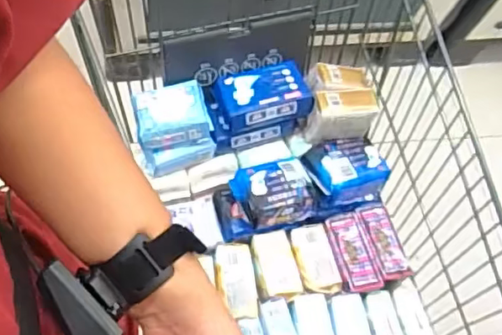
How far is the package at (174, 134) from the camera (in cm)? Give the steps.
Opposite edges: (162, 86), (186, 168)
Actual span ≈ 14.8 cm
Span in pixels = √((186 − 162)² + (168 − 86)²) = 85 px
Focal length ≈ 560 px
Depth = focal length × actual span / span in pixels = 560 × 14.8 / 85 = 97.5 cm
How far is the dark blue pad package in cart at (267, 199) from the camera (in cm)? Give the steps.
Opposite edges: (232, 195), (310, 178)
Actual span ≈ 14.0 cm
Span in pixels = √((310 − 232)² + (195 − 178)²) = 80 px
Depth = focal length × actual span / span in pixels = 560 × 14.0 / 80 = 98.0 cm
